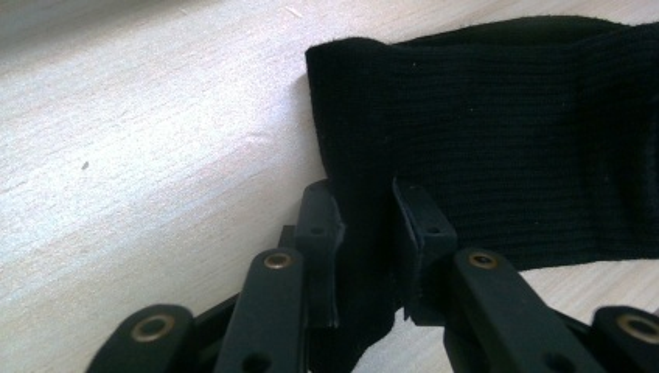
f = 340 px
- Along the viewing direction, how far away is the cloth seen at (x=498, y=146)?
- 0.098 metres.
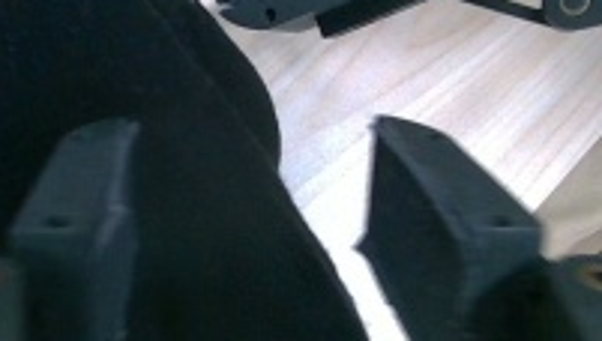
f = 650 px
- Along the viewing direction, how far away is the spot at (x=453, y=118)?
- 0.203 metres.
